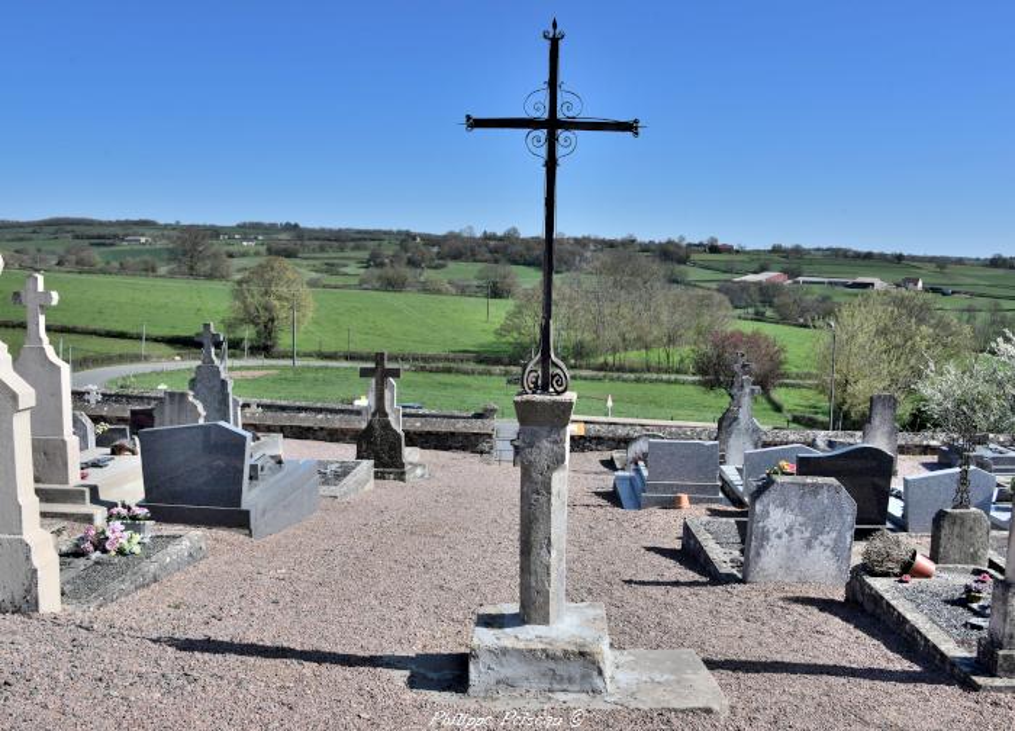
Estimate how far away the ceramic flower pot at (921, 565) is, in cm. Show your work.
Edge pixels: (901, 575), (935, 575)
Actual size ≈ 35.5 cm
Size in the image = 935 − 901 = 34 px
Focal length ≈ 850 px
Distance = focal length × actual size / size in the image = 850 × 35.5 / 34 = 887.5 cm
